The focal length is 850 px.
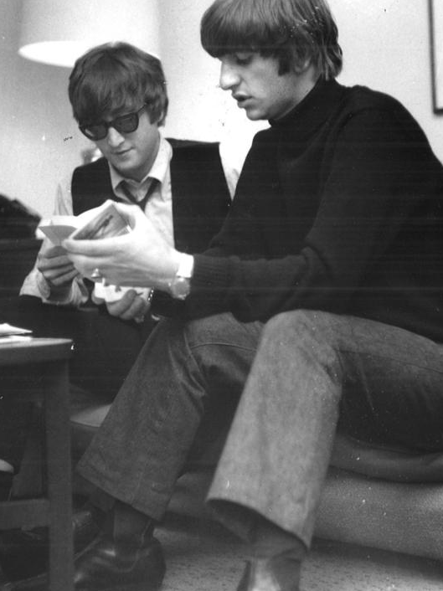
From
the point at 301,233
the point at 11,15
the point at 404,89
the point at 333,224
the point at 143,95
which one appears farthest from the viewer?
the point at 11,15

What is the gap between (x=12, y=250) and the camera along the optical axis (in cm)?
228

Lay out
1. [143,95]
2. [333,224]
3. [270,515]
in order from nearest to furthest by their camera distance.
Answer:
[270,515] < [333,224] < [143,95]

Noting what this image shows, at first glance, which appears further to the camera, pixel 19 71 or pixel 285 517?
pixel 19 71

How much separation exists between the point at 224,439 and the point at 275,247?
320mm

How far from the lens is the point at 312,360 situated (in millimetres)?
1019

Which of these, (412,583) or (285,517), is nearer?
(285,517)

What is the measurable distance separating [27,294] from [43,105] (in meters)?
1.44

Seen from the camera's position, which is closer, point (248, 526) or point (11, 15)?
point (248, 526)

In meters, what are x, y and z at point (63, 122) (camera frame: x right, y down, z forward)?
(-0.56, -0.61, 3.01)

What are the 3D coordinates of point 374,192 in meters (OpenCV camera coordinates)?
(0.21, -0.14, 1.15)

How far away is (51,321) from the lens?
1669mm

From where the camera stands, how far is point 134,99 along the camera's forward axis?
1742 millimetres

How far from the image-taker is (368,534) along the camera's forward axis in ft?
4.47

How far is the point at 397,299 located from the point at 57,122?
208cm

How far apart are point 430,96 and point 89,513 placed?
4.46 ft

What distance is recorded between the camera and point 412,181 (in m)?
1.21

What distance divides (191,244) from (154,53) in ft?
3.37

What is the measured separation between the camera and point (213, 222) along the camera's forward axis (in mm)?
1755

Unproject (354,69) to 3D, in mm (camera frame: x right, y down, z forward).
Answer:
(354, -602, 2283)

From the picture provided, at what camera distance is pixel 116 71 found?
1.75 m

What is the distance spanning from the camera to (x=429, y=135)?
2.14 metres

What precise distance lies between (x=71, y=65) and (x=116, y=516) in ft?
5.67
